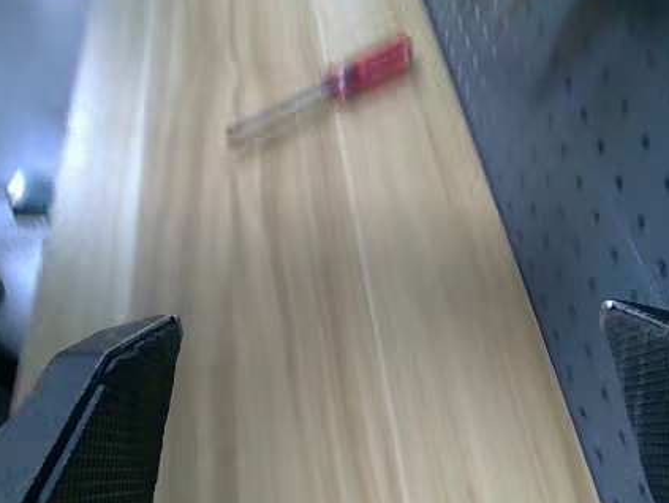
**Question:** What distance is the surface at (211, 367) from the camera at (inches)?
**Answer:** Its depth is about 12.9 in.

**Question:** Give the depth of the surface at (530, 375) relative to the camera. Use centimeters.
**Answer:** That's 34.3 cm.

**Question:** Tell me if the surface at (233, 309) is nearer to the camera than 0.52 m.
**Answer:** Yep.

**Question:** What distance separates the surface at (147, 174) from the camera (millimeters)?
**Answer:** Depth: 406 mm.

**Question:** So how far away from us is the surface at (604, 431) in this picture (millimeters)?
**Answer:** The depth is 303 mm.

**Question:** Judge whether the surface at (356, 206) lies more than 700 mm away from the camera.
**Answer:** Nope.

